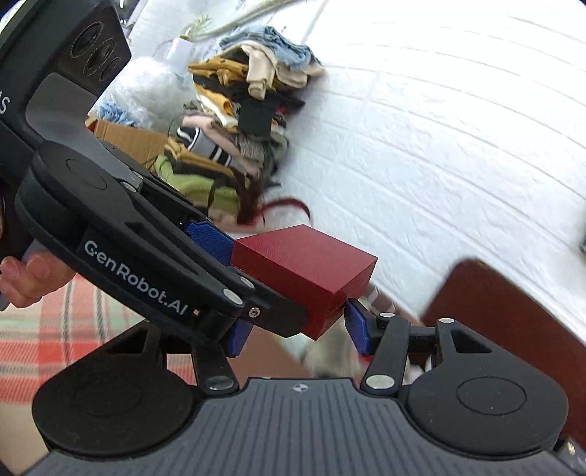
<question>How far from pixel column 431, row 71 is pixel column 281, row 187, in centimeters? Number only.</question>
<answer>44.9</answer>
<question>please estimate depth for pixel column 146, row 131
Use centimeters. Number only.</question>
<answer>83.3</answer>
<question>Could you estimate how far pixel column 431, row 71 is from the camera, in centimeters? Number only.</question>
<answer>41.2</answer>
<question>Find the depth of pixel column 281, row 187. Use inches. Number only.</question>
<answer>27.0</answer>
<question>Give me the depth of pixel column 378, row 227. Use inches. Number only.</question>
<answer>19.2</answer>
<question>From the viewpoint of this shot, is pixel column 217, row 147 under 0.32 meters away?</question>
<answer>no</answer>
